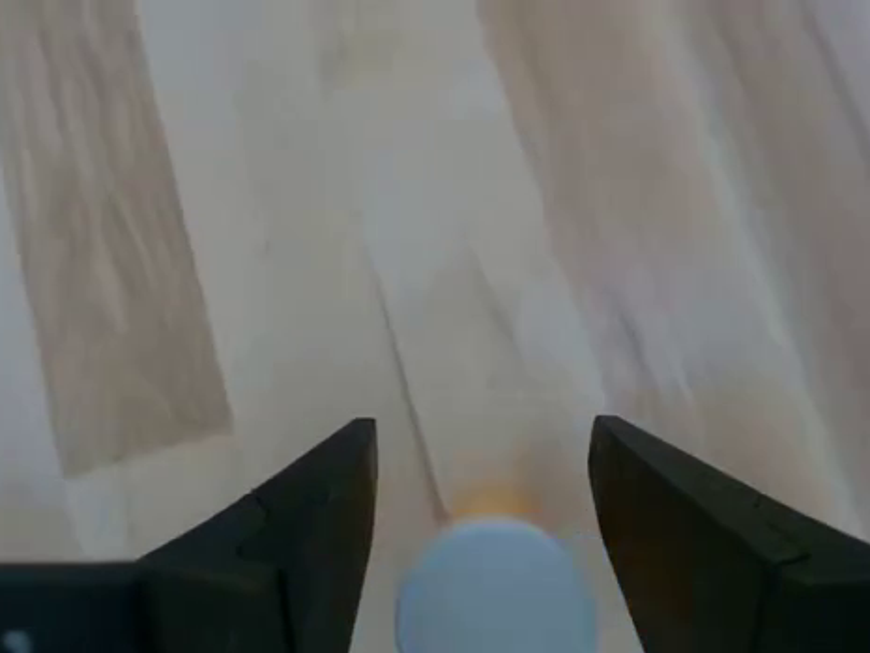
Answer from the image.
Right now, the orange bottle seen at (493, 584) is 0.03 meters from the gripper tips.
